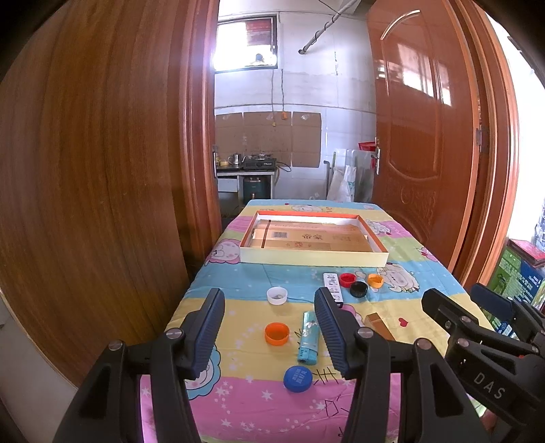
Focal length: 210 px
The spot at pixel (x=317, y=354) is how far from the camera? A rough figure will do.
206 mm.
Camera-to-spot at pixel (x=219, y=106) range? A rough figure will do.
2074 mm.
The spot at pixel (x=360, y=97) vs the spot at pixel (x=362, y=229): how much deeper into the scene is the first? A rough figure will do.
1377 mm.
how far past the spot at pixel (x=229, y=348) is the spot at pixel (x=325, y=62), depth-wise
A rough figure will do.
1533 mm.
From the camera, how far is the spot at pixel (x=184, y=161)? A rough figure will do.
357 mm.
